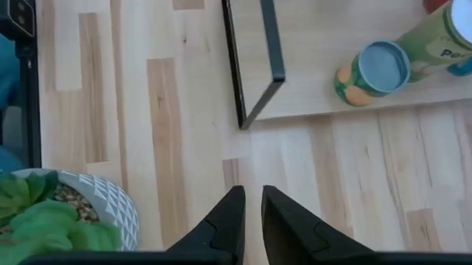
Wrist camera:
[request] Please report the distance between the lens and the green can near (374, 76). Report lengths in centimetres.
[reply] Approx. 30.5 cm.
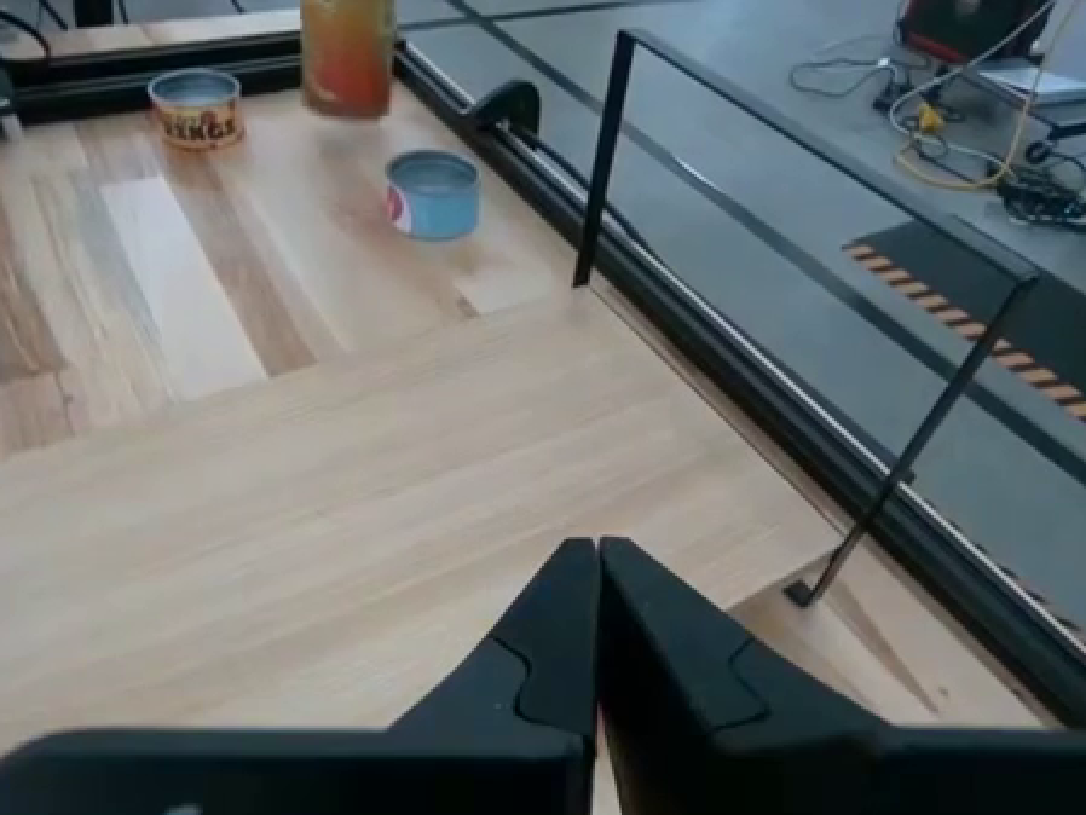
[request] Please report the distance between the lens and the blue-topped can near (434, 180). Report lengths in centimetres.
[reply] Approx. 54.4 cm.
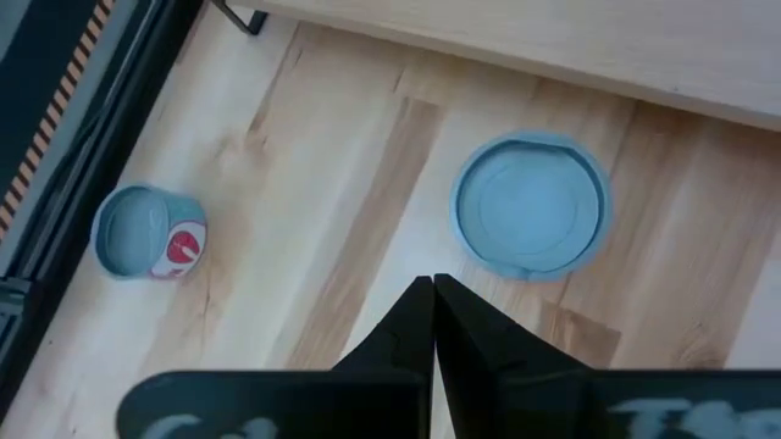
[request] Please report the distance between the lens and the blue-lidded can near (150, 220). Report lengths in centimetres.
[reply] Approx. 25.6 cm.
